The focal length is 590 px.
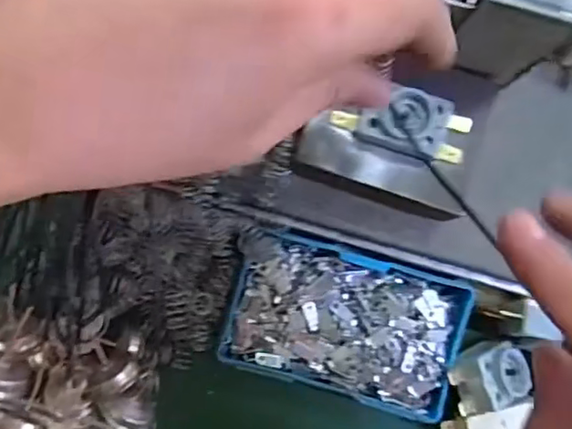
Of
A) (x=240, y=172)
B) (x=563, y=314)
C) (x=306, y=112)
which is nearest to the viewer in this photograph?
(x=563, y=314)

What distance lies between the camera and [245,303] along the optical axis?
29.5 centimetres

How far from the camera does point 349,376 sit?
0.968 ft

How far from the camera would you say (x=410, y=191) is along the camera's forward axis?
0.903 ft

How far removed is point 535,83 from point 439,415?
174 mm

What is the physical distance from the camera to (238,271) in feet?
0.954

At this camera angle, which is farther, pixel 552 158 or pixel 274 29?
pixel 552 158

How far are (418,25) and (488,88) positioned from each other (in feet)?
0.406

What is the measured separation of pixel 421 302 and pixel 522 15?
0.139 meters

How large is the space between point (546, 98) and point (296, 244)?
0.480ft

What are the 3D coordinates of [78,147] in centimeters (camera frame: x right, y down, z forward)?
(-5.1, -1.6, 13.9)

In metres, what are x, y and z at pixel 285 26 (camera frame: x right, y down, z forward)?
(-0.001, -0.045, 0.140)

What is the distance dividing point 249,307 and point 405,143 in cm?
11.0

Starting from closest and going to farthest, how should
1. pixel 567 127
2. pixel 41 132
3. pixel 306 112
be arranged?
pixel 41 132 → pixel 306 112 → pixel 567 127

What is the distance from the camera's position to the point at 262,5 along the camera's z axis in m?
0.139

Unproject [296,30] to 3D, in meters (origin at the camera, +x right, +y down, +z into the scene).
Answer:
(0.002, -0.044, 0.142)

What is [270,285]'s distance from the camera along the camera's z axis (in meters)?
0.298

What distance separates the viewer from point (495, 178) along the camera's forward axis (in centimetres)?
31.5

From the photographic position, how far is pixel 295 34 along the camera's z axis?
142 mm

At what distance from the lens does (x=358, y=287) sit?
303mm

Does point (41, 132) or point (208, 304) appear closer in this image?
point (41, 132)

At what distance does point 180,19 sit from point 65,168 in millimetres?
46

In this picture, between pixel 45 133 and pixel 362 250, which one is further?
pixel 362 250
